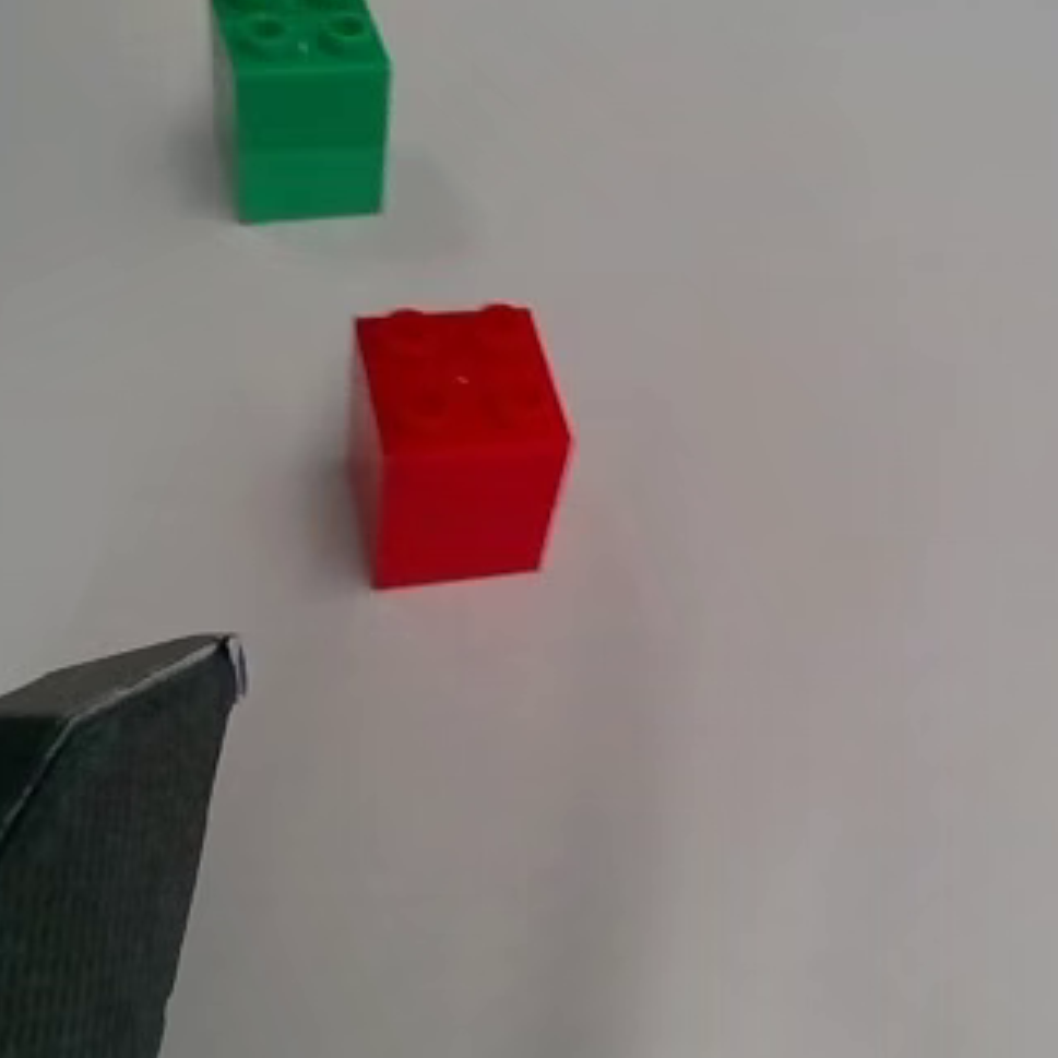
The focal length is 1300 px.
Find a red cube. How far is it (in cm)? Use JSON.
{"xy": [460, 440], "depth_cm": 20.4}
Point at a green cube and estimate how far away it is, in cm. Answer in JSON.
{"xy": [299, 60], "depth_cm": 24.9}
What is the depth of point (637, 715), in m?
0.22
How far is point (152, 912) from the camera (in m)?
0.08
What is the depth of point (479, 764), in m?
0.21
